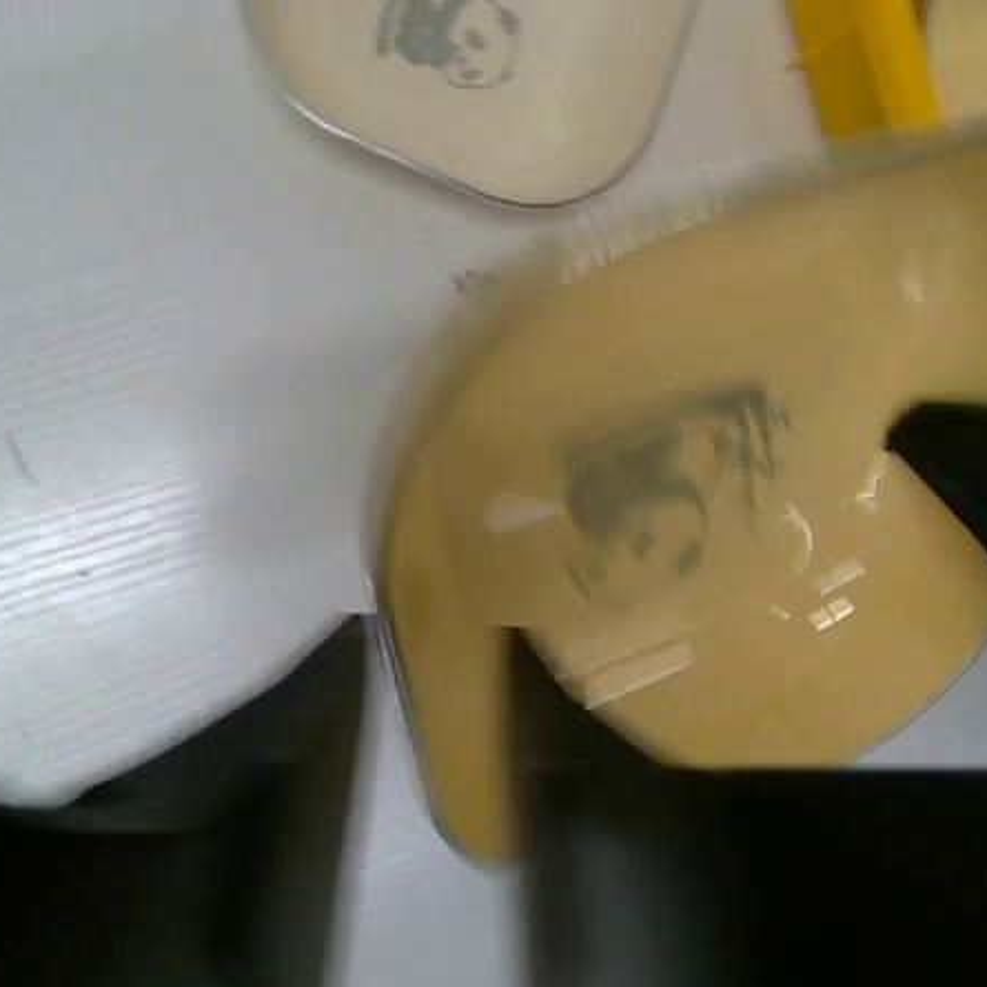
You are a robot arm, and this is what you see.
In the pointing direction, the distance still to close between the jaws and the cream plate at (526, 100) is 24 centimeters.
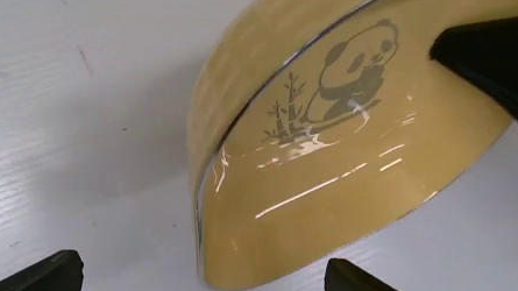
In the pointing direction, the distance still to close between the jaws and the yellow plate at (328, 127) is 6 centimeters.
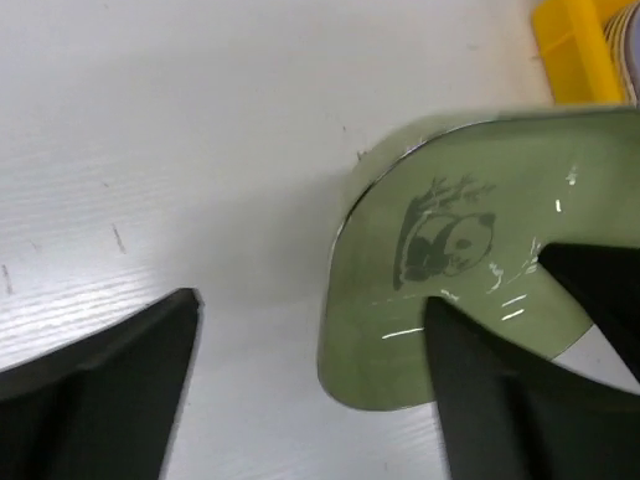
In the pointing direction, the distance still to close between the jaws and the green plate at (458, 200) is 6 centimeters.
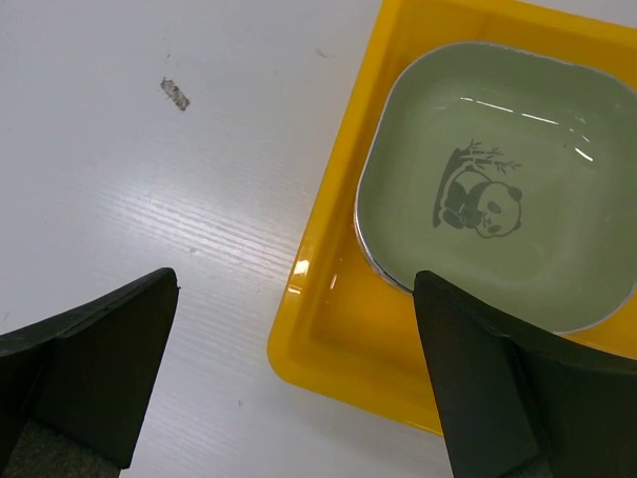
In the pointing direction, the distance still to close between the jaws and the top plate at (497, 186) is 10 centimeters.
